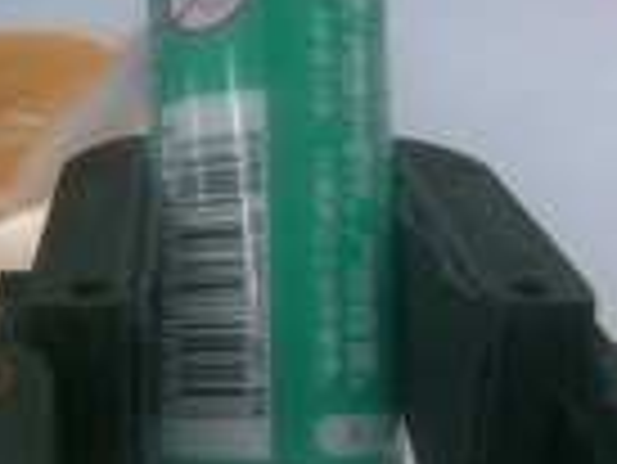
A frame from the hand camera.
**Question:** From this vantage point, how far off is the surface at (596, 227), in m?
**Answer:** Roughly 0.30 metres from the viewpoint.

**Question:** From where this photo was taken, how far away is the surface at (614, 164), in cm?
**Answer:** It's 32 centimetres away.

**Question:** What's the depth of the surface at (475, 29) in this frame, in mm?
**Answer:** It's roughly 404 millimetres from the lens.

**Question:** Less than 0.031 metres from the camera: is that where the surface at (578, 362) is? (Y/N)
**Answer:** N

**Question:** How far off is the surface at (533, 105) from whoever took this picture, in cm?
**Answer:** Looks like 36 centimetres.

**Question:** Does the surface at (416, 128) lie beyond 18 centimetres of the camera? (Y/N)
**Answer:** Y

